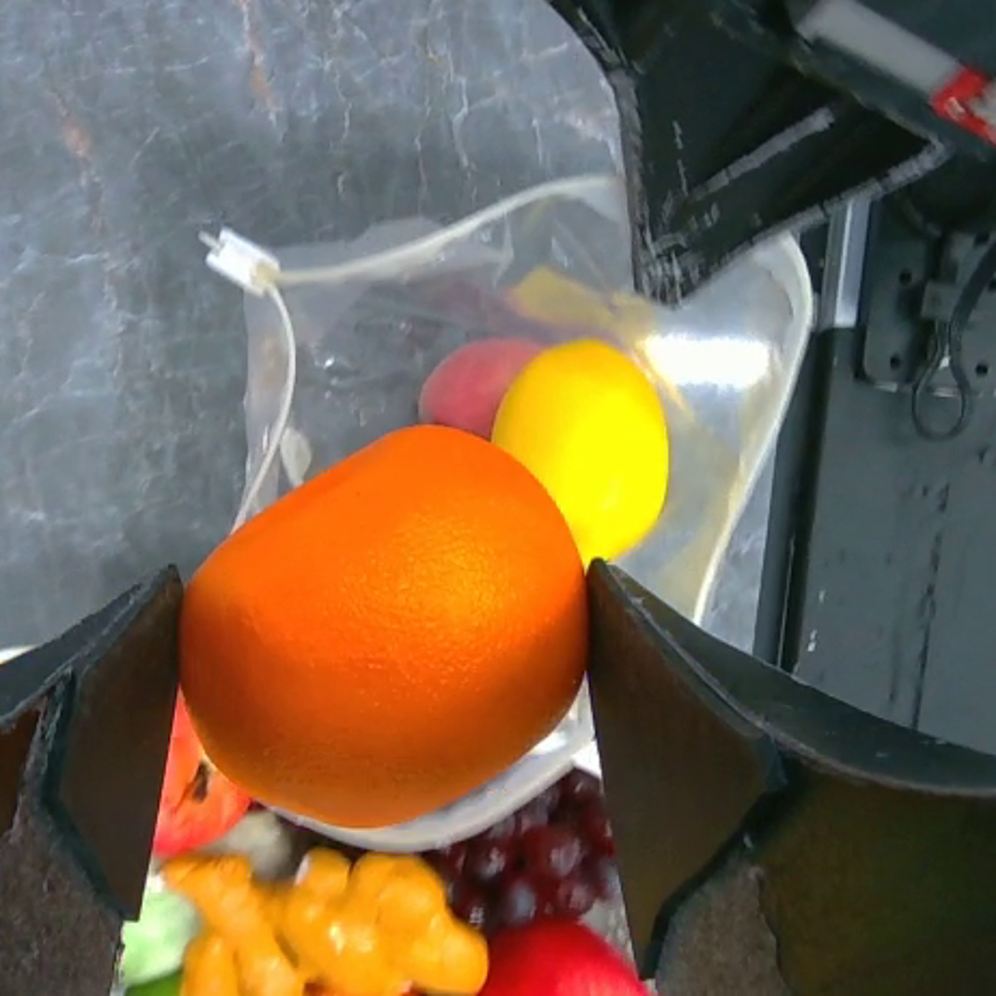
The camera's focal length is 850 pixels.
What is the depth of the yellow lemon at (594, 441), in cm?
31.1
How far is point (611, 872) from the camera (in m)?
0.357
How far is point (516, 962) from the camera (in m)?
0.339
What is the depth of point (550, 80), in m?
0.414
